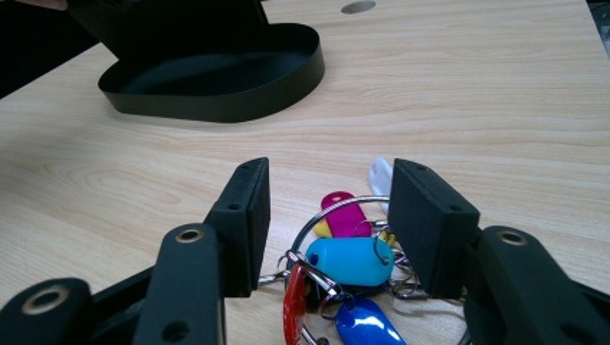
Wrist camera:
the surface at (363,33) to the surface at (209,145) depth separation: 10.1 cm.
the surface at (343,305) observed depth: 14.3 cm.
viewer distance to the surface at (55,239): 23.6 cm.
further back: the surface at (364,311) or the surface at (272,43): The surface at (272,43).
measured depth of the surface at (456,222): 7.2 cm.
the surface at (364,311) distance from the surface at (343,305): 1.0 cm.
